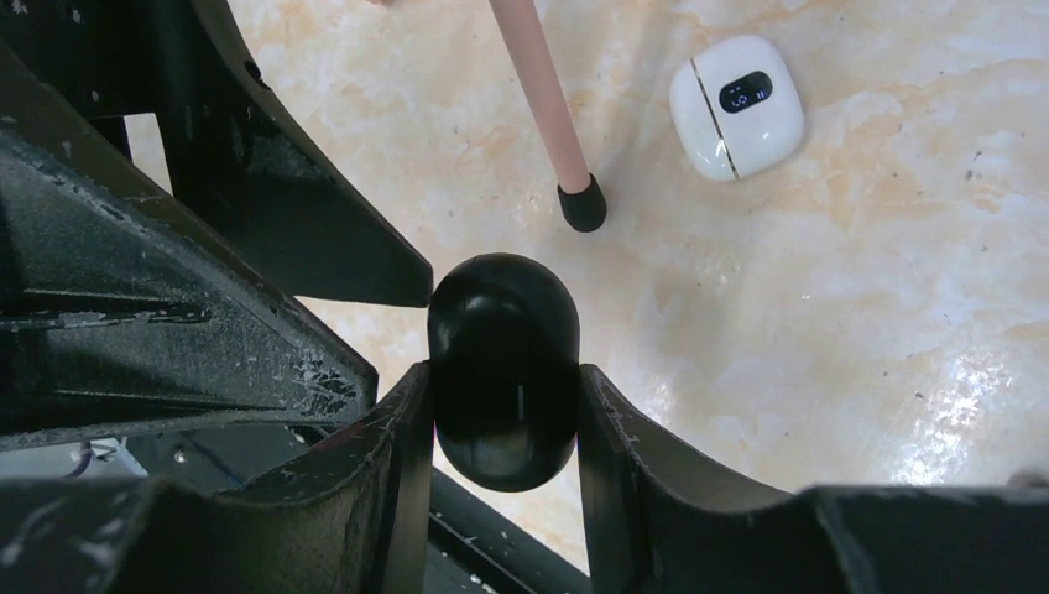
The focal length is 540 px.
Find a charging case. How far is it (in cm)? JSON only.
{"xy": [737, 116], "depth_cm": 20.3}
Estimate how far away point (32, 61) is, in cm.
11.3
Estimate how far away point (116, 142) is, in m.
0.135
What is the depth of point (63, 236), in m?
0.090
